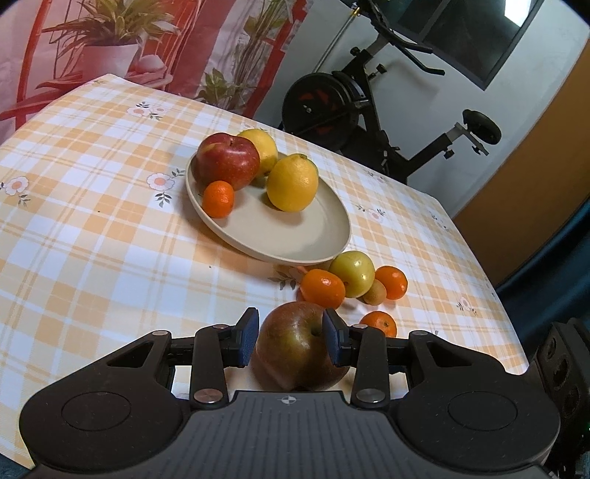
[request] What's farther from the viewpoint: the spot at (212,313) or the spot at (358,83)?
[reply] The spot at (358,83).
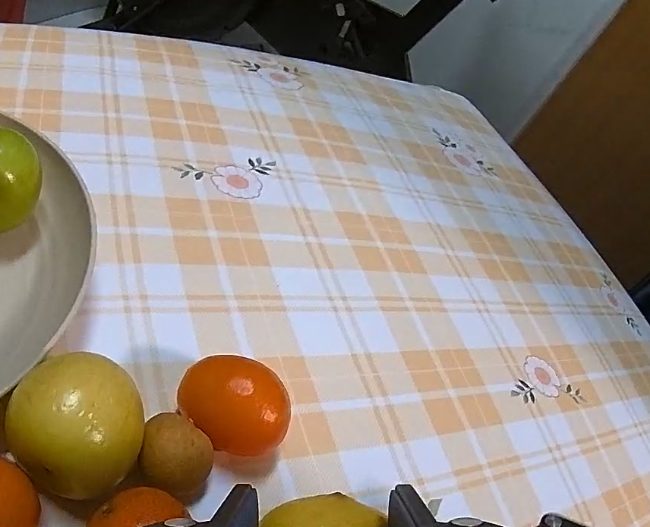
[request] What's farther from the viewpoint: the spot at (634,85) or the spot at (508,312)?
[reply] The spot at (634,85).
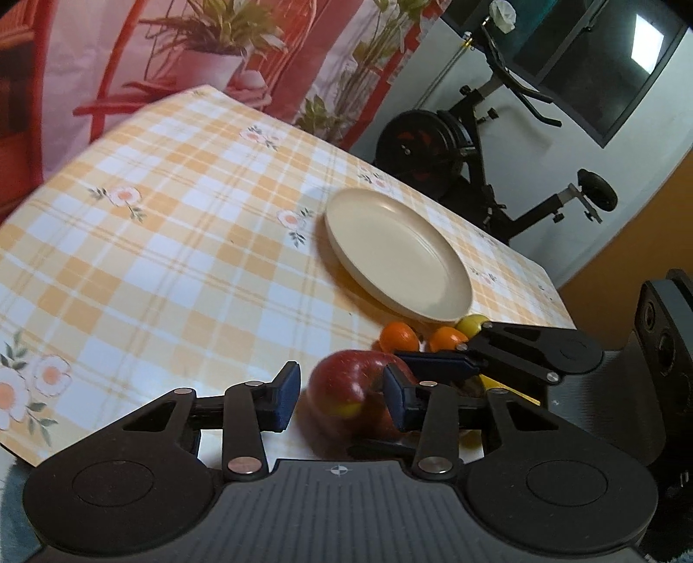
[request] What's farther from the viewpoint: the spot at (341,101) or the spot at (503,473)?
[reply] The spot at (341,101).
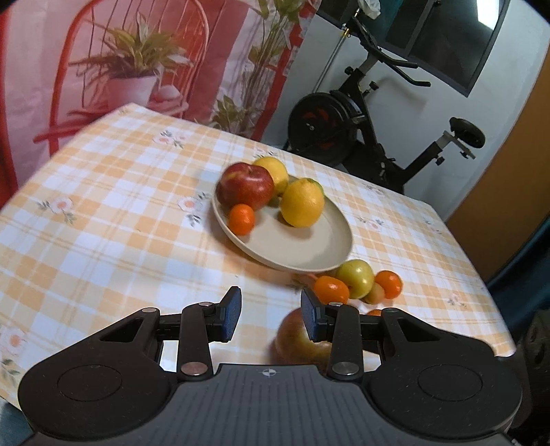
[request] What's farther from the viewpoint: the spot at (374,140) or the spot at (405,303)?
[reply] The spot at (374,140).
